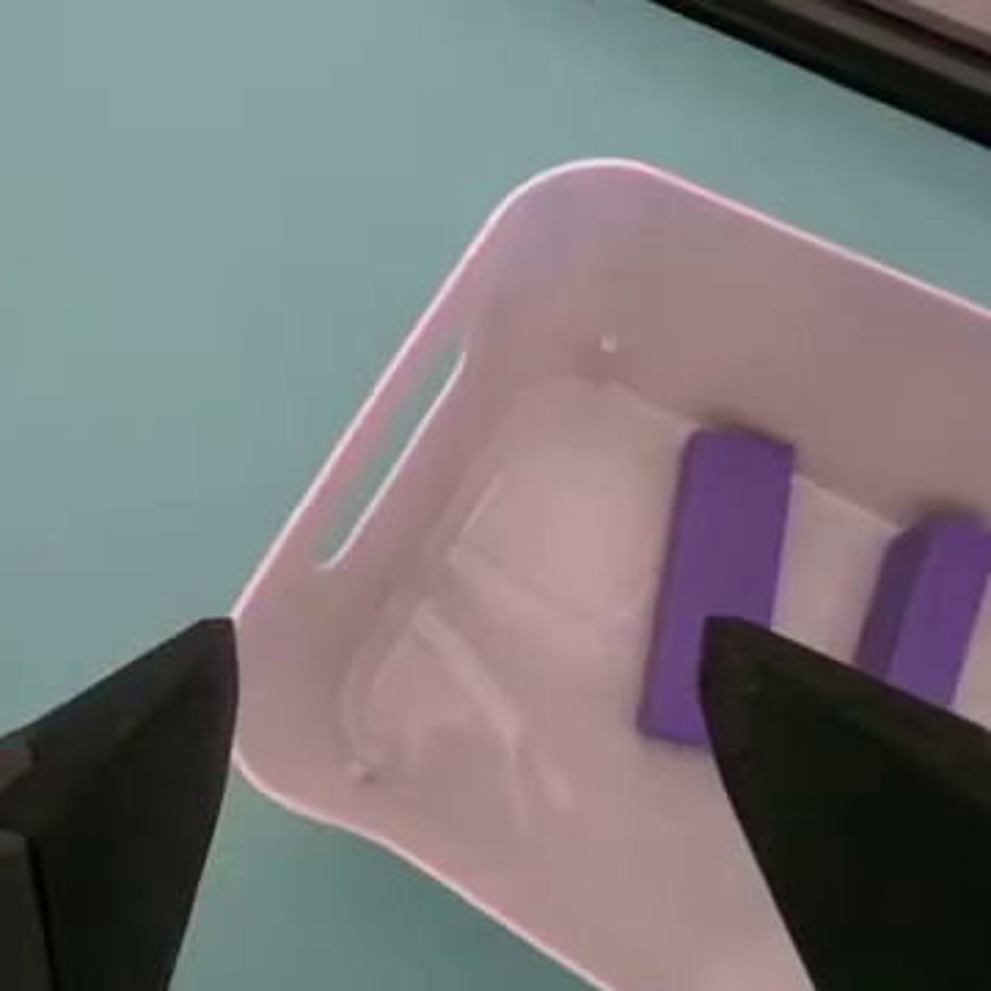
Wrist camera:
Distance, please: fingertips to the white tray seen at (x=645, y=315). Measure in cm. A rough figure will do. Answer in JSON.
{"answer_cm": 13}

